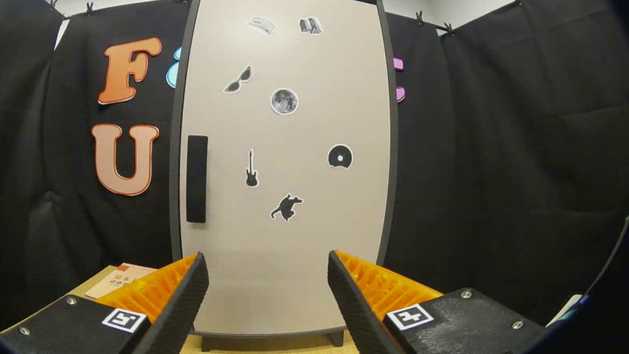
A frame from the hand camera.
Q1. Depth of the point at <470, 83> from the viewer in cm? Leave out the unit.
A1. 96.9

Q2. Between the point at <284, 95> and the point at <219, 282>, how far is it in cm? Leave out the unit.
A2. 31.4

Q3. How much is the distance from the point at <284, 52> to the point at <84, 236> in cm? Leave out the unit.
A3. 114.1

Q4. What's nearer the camera in this picture, the point at <304, 93> or the point at <84, 236>?
A4. point at <304, 93>

